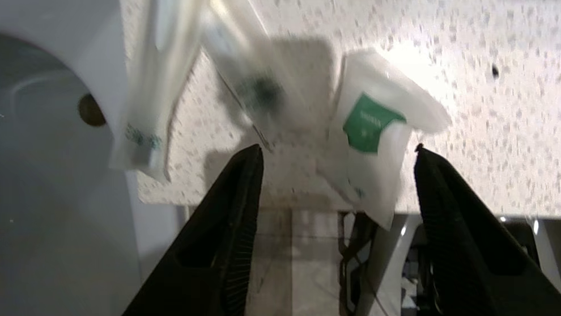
Q: Please give distance of the surface at (357, 279) from the green-labelled pouch at (371, 139). A rough figure will do. Don't use digits.
A: Eighty-six centimetres.
Q: Estimate depth: the green-labelled pouch at (371, 139). A rough figure will do. Don't use digits.
A: Nineteen centimetres.
Q: Tell me how far into the scene the surface at (357, 279) sits, measured from the camera. A rough figure will do. Don't use digits.
A: Ninety-seven centimetres.
